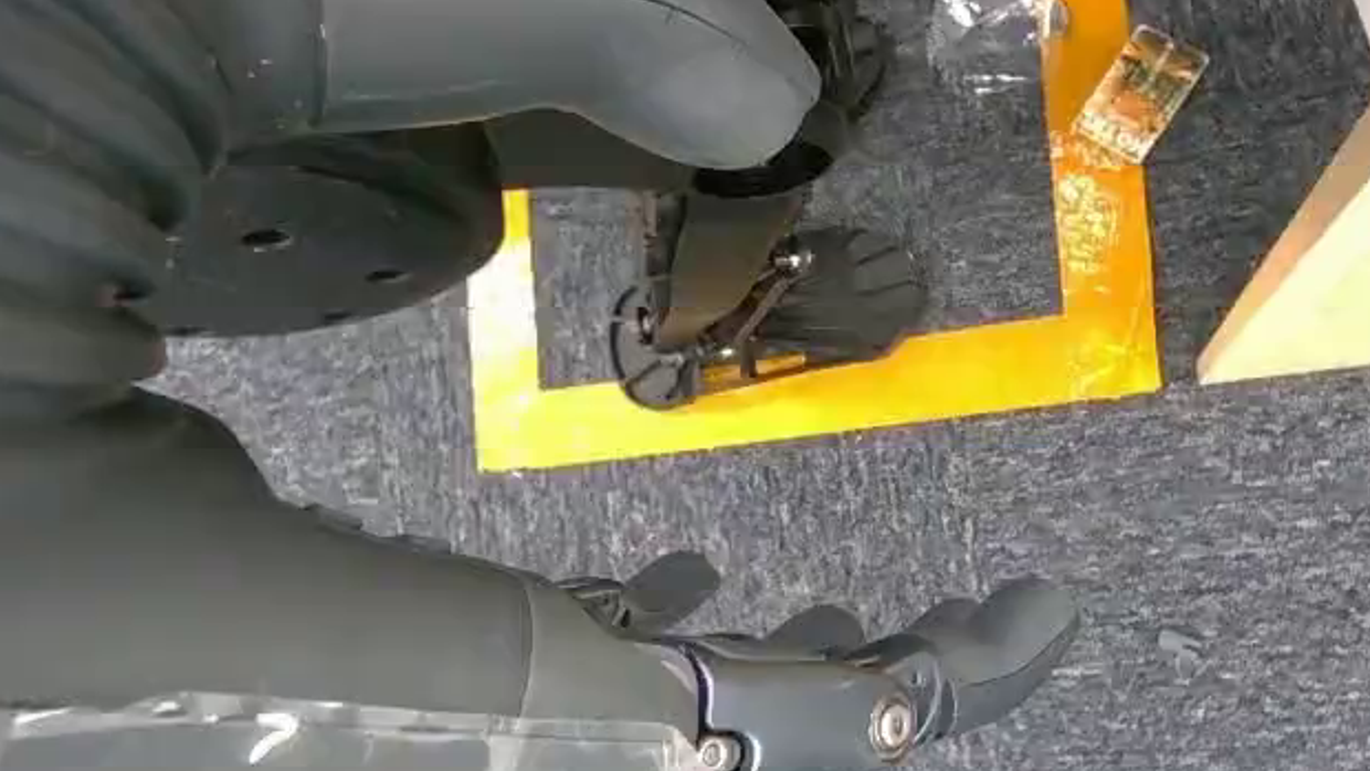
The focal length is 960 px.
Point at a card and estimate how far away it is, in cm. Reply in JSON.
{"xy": [1139, 85], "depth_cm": 65.8}
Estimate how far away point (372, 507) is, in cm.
80.9
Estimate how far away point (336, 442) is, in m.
0.826
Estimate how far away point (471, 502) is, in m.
0.782
